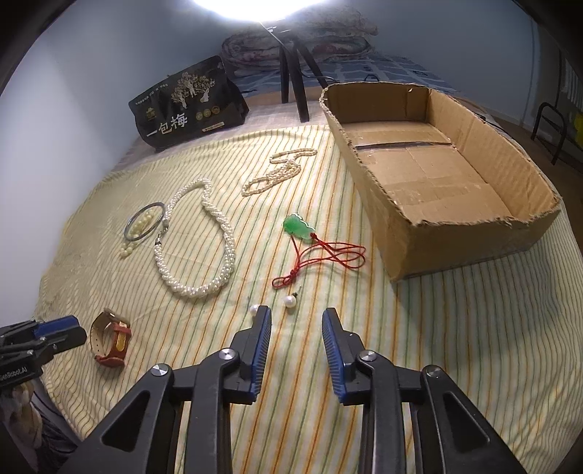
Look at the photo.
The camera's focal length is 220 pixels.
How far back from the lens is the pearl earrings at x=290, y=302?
14.7 centimeters

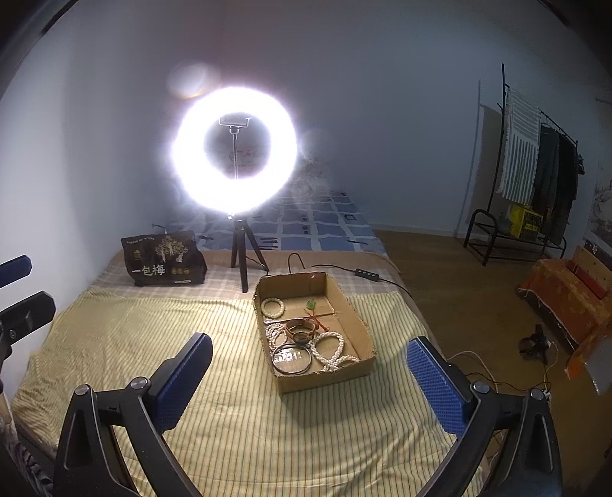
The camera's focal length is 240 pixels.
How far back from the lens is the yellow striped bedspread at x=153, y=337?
40.9 centimeters

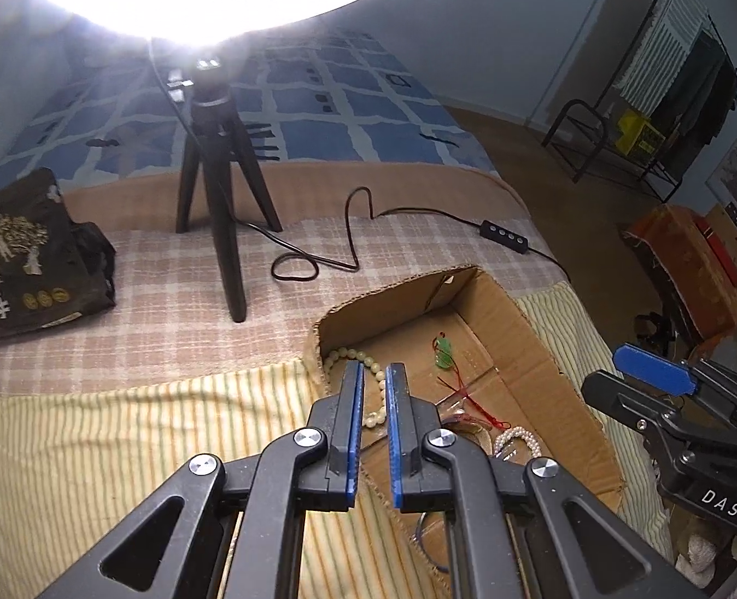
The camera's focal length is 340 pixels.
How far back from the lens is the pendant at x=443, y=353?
29.0 centimeters

